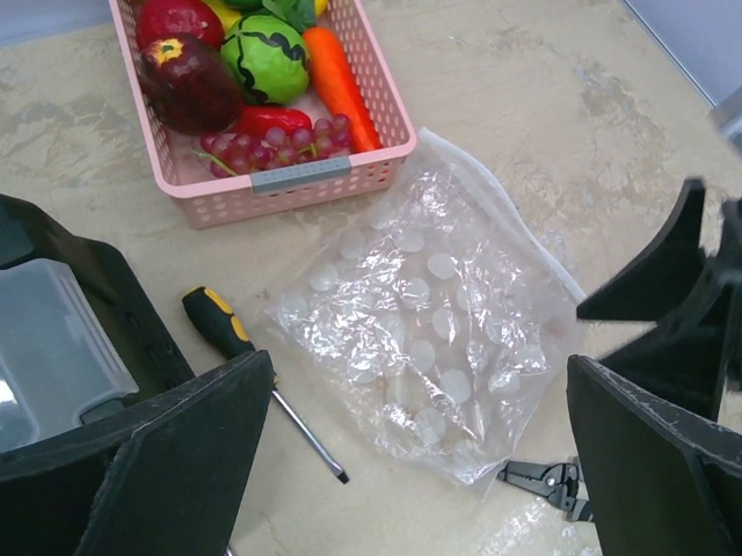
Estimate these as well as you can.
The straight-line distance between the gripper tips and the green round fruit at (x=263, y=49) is 39.5 cm.
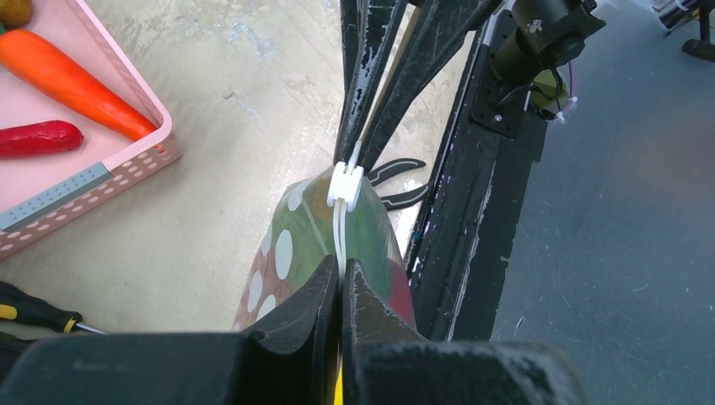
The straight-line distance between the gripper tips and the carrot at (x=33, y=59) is 38.8 cm.
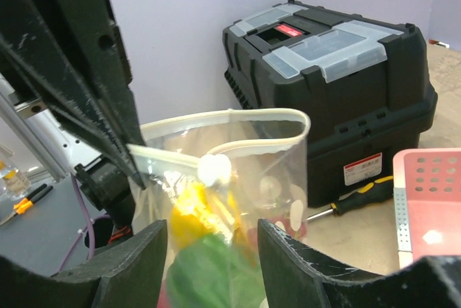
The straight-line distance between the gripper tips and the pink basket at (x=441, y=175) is 34.0 cm.
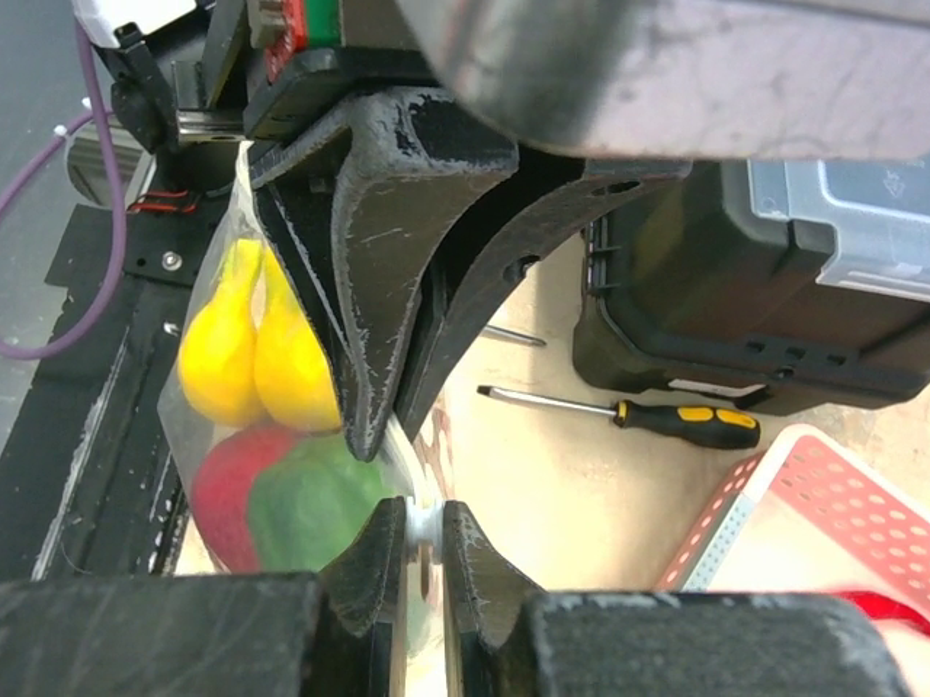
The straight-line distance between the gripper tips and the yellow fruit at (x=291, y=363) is 10.6 cm.
